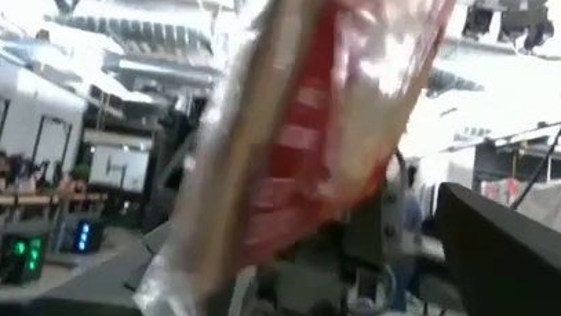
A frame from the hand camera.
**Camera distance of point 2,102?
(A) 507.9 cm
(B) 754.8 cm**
(A)

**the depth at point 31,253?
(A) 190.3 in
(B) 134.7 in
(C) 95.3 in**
(A)

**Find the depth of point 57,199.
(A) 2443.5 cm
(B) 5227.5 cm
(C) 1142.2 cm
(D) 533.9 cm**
(D)

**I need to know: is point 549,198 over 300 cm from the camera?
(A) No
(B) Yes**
(B)

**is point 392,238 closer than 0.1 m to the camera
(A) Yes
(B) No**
(B)

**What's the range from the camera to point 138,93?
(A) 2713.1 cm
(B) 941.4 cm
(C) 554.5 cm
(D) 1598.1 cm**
(C)

